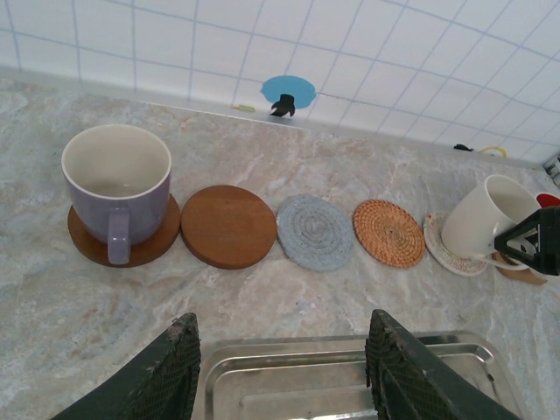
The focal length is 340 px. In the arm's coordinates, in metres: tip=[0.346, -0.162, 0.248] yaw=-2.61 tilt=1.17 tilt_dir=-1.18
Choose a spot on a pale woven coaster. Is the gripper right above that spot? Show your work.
Pale woven coaster: at (437, 247)
Where the gripper would land: below the image
Offset right in the image ~ 0.300 m
Offset up in the image ~ 0.219 m
Image right, in the arm's axes = (cos(yaw), sin(yaw)) = (cos(-2.61), sin(-2.61)) = (-0.862, -0.507)
Image up, in the arm's axes = (-sin(yaw), cos(yaw)) = (0.507, -0.862)
Move = offset right * image right + offset up * image up = 0.300 * (-0.862, -0.507) + 0.219 * (0.507, -0.862) = (-0.148, -0.341) m
Target = tip + move = (0.346, -0.162) + (-0.148, -0.341) = (0.198, -0.503) m
Length of the move = sqrt((-0.148)**2 + (-0.341)**2) = 0.372 m
Lined up (within 0.02 m)? 0.372 >= 0.02, so no
